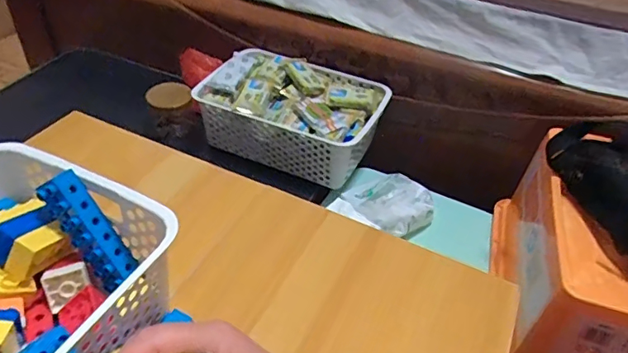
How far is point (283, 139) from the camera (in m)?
0.861
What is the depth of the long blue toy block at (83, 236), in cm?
42.6
